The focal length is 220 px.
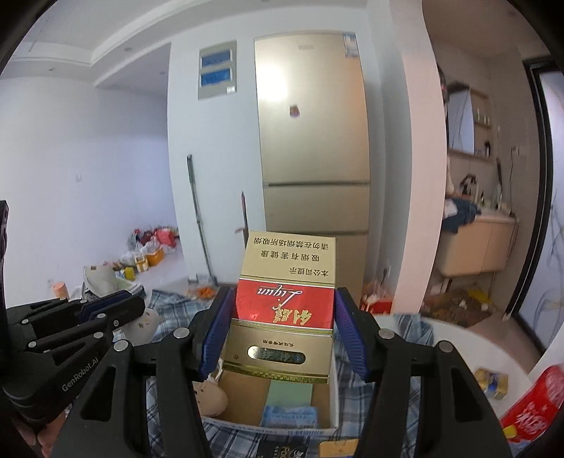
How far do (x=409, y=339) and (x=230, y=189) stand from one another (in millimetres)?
1517

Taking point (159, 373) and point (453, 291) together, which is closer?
point (159, 373)

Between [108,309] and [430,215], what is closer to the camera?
[108,309]

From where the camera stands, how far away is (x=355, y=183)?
0.962 meters

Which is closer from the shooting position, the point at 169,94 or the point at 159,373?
the point at 159,373

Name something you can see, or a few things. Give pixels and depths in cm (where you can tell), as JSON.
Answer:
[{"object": "green card", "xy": [289, 390], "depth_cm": 28.2}, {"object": "yellow packet", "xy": [493, 381]}, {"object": "blue packet", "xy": [289, 416], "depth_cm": 22.0}, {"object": "red packet", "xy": [529, 405]}, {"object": "gold-and-red carton", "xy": [285, 296], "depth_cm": 11.4}]

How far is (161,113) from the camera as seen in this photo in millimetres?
2756

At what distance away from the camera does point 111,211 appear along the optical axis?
2182 mm

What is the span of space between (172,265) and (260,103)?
214.1 cm

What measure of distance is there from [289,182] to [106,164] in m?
2.578

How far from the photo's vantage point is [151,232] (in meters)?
2.697

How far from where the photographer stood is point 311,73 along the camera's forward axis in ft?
2.657

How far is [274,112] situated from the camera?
2.967 feet

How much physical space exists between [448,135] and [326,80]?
1.200 meters

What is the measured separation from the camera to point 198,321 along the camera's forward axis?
8.5cm

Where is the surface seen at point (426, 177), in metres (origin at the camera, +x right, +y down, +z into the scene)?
(0.782, -0.310, 0.948)

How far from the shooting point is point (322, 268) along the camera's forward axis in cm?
12.2

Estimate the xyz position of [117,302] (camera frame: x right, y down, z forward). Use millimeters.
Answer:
(-138, 57, 139)
